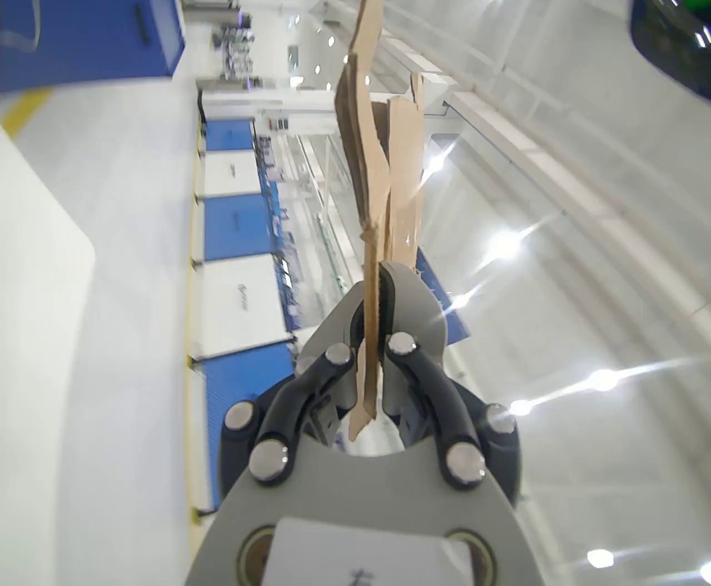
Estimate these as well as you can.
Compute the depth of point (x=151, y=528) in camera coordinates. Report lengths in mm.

That's 1656 mm.

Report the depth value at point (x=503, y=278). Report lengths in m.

Close to 4.059 m.

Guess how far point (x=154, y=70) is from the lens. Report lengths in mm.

That's 1075 mm.

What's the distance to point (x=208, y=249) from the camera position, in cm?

Close to 383.7 cm.

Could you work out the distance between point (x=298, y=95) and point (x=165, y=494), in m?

Straight line: 6.294 m.

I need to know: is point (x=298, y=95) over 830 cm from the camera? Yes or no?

no

